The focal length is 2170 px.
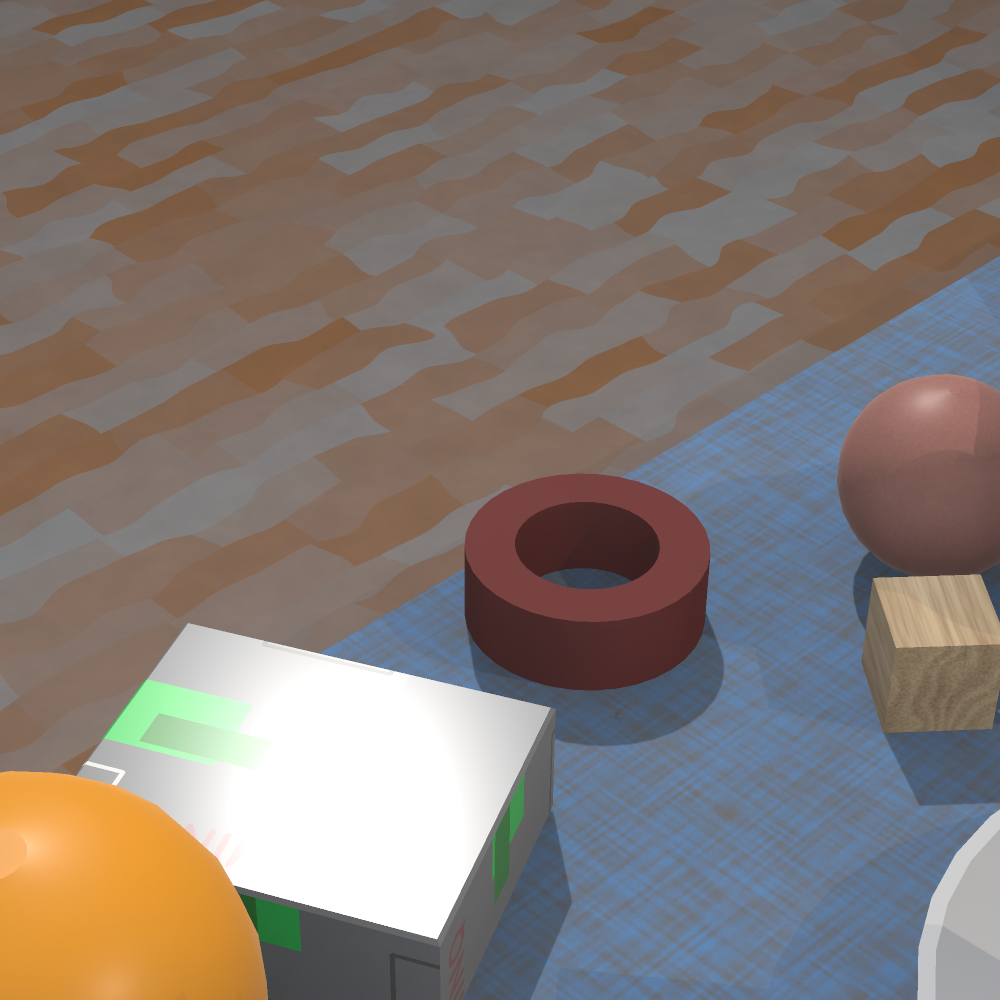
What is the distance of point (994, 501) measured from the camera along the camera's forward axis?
1.543ft

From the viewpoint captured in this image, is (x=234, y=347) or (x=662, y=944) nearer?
(x=662, y=944)

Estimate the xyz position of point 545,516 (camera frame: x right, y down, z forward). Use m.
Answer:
(0.010, 0.004, 0.489)

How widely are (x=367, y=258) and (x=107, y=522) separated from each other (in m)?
0.51

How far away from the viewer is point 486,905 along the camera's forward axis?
1.308ft

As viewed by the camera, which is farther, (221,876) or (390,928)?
(390,928)

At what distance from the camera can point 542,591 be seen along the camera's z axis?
46.4cm

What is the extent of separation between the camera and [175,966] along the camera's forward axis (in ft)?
1.06

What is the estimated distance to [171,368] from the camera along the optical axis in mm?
2079

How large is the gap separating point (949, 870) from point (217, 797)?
134mm

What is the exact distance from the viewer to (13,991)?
0.31m

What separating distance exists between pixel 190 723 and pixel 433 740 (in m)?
0.05

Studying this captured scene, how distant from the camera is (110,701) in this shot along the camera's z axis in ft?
5.54

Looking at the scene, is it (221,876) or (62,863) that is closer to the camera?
(62,863)

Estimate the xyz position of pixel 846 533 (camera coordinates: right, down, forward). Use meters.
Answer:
(0.082, 0.008, 0.514)

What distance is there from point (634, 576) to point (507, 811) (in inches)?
4.28

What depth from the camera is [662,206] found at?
235.3 cm
